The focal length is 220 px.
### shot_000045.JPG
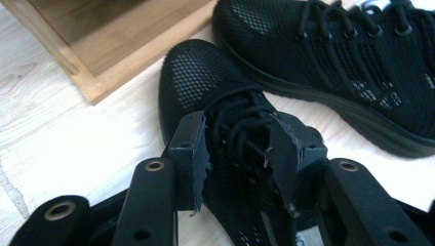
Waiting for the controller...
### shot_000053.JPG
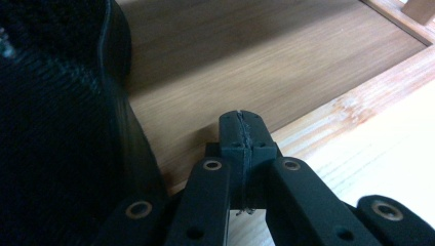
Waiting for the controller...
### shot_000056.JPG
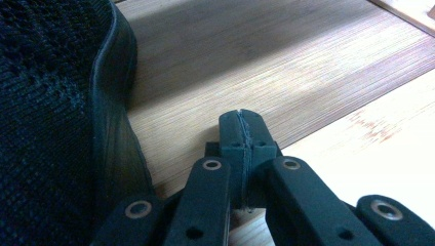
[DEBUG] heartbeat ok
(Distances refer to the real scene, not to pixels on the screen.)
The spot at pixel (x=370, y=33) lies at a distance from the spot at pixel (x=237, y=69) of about ten centimetres.
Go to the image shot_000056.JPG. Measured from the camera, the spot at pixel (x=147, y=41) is seventeen centimetres away.
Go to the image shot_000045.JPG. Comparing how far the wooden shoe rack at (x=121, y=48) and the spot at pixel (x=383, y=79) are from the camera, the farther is the wooden shoe rack at (x=121, y=48).
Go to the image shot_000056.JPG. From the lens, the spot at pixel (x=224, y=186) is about six centimetres away.
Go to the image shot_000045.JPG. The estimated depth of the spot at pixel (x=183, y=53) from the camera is twenty centimetres.
